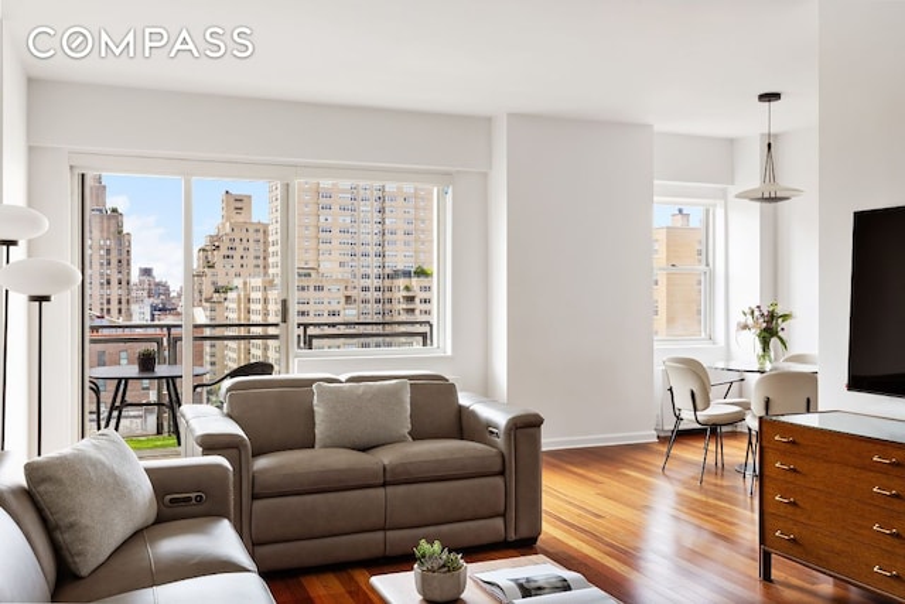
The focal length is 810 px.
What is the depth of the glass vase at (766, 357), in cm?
597.7
